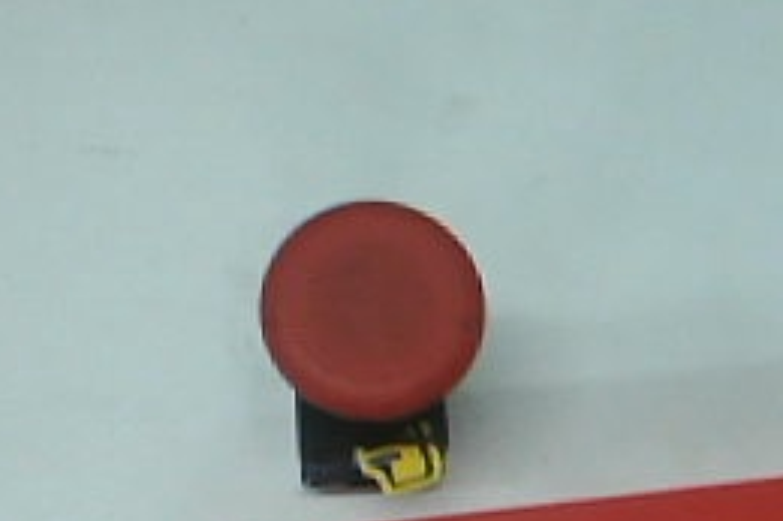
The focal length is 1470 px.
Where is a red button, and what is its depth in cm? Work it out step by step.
Location: (374, 308)
Endpoints: (266, 347), (480, 347)
Size in pixels = 480 - 266 = 214 px
True size ≈ 3.6 cm
Distance = focal length × true size / size in pixels = 1470 × 3.6 / 214 = 24.7 cm
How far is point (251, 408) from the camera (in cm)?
32.2
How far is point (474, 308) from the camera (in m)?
0.255
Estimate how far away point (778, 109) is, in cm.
35.8
